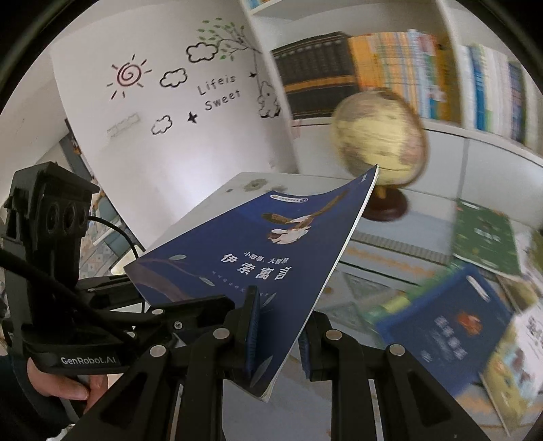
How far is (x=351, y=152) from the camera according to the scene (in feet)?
1.04

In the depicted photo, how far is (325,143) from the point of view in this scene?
0.53m

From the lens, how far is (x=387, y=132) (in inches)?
10.17

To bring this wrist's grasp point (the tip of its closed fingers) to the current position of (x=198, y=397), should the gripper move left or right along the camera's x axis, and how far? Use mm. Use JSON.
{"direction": "left", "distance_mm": 23}

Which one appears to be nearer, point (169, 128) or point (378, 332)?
point (378, 332)

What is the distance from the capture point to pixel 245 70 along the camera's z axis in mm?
1483

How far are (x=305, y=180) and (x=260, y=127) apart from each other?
1.54 m

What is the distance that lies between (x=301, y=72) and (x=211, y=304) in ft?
1.89

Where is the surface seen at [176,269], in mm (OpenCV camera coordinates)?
(-83, 25, 162)

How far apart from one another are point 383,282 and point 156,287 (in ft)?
1.04

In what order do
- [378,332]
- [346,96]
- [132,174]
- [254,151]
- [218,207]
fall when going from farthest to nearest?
1. [254,151]
2. [132,174]
3. [218,207]
4. [346,96]
5. [378,332]

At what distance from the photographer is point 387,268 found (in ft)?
1.05

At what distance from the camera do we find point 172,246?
0.607ft

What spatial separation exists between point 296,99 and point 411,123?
360mm

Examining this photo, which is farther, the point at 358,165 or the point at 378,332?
the point at 358,165

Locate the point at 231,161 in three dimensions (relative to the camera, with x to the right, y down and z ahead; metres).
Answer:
(-0.372, -0.685, 1.712)

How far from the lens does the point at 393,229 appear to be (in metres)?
0.38

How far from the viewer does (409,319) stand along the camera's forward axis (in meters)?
0.23

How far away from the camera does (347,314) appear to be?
0.29 meters

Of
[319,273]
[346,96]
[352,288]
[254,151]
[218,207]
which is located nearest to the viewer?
[319,273]

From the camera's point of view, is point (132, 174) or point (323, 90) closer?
point (323, 90)

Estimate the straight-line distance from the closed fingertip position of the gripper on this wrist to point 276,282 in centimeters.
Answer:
1.3

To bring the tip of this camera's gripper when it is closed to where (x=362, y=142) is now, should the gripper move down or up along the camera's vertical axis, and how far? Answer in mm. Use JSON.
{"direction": "up", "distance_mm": 192}

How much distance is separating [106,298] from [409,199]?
1.886 ft

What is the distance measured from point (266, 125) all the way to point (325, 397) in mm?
2176

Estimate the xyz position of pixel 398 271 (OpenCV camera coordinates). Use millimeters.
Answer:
(211, 53, 307)

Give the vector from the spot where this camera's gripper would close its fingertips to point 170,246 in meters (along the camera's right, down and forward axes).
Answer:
(-0.102, -0.030, 0.055)
